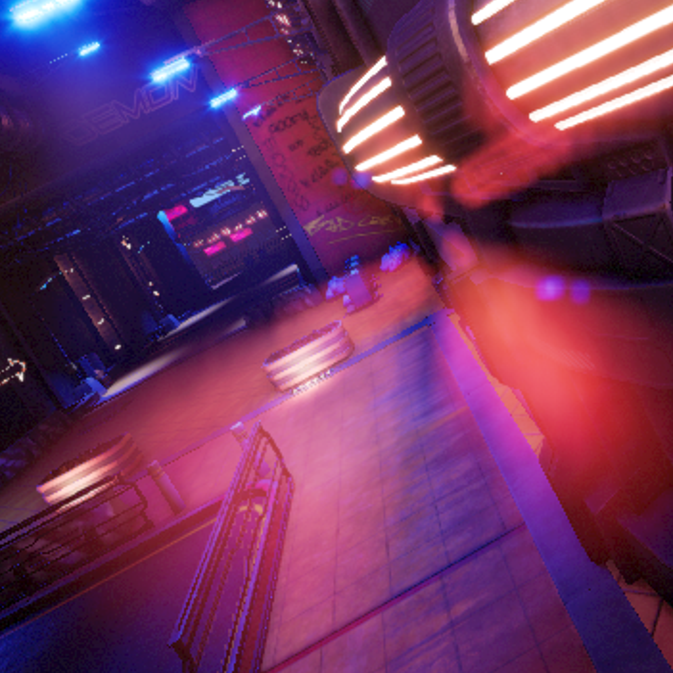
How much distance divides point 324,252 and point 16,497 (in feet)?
41.1

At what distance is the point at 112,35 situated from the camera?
25.1 meters

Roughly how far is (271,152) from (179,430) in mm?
11219

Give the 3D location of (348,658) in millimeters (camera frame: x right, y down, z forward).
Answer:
(200, 3095, 6812)

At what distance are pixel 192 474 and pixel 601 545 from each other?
1043cm

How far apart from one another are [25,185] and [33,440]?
385 inches

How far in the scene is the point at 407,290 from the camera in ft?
64.5

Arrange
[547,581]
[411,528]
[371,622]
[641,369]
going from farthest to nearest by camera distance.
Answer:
[411,528]
[371,622]
[547,581]
[641,369]

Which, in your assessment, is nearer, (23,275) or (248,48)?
(248,48)

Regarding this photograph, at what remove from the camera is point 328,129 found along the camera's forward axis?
4.51m

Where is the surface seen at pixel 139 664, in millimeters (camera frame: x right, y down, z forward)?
(-2415, 4103, 9452)

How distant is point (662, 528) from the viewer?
4.74 metres

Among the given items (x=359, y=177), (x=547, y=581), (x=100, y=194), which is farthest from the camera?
(x=100, y=194)

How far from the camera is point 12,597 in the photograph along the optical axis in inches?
543

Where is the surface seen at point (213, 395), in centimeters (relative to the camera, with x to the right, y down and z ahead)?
(-356, 161, 2037)

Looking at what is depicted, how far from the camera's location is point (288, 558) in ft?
30.1

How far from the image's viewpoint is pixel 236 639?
27.1 feet

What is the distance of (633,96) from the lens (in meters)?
2.04

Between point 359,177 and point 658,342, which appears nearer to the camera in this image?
point 658,342

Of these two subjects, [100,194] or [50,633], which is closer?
[50,633]

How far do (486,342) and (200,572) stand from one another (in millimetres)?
4049

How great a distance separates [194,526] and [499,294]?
9361 millimetres

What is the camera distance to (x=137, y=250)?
144ft
